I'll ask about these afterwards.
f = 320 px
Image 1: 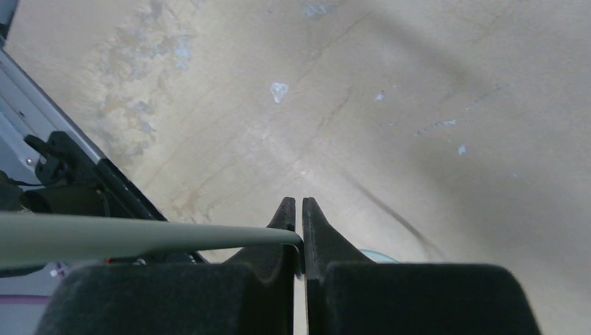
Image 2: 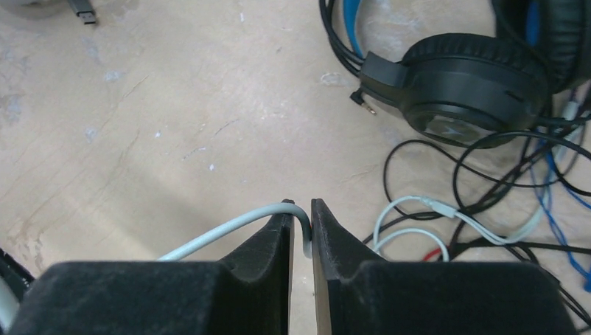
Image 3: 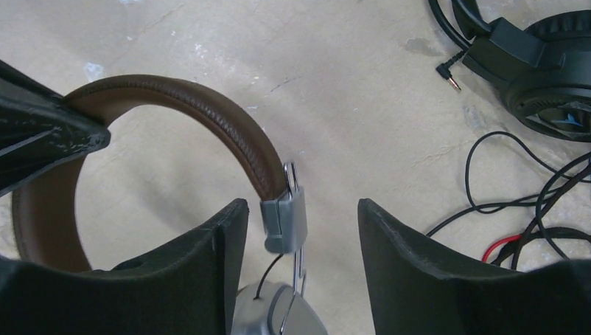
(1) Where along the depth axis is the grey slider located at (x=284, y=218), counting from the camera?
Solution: 142 mm
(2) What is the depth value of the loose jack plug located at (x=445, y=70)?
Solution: 264 mm
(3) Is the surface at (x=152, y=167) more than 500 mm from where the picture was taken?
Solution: No
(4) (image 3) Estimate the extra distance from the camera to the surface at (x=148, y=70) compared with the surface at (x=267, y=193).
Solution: 134 mm
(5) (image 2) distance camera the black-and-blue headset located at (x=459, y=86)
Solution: 201 mm
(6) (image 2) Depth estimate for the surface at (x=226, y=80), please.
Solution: 333 mm
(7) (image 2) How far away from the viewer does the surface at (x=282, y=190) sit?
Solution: 320 mm
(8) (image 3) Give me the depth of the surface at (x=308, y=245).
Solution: 282 mm
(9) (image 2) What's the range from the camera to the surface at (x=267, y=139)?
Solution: 324 mm
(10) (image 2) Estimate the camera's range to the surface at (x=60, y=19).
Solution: 374 mm
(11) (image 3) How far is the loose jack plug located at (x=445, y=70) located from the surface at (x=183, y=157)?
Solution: 234 mm
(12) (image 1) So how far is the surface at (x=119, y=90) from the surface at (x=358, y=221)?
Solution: 282 mm
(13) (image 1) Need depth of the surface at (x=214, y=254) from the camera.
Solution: 320 mm
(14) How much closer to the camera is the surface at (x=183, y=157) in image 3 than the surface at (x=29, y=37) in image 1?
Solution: 111 mm
